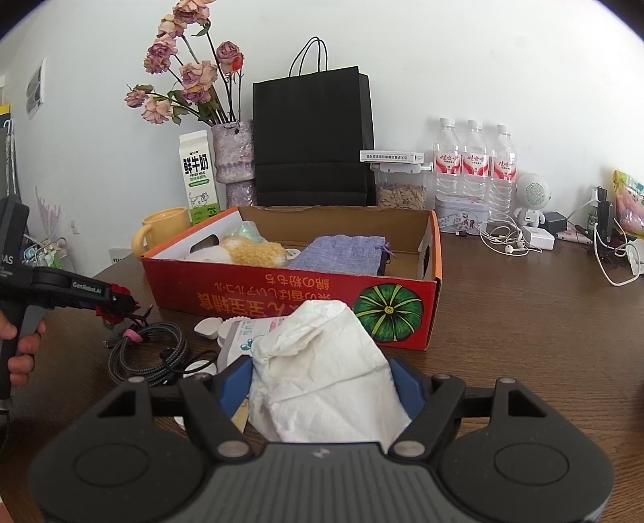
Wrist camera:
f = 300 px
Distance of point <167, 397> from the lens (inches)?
3.2 inches, roughly.
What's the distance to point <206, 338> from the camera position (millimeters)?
I'd say 285 millimeters.
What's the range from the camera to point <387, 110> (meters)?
It's about 0.567 meters away.
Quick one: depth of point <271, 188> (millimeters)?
Estimated at 638 millimeters.
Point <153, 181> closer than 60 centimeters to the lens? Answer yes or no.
No
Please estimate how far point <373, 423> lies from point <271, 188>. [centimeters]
Around 61.3 centimeters, point to point.
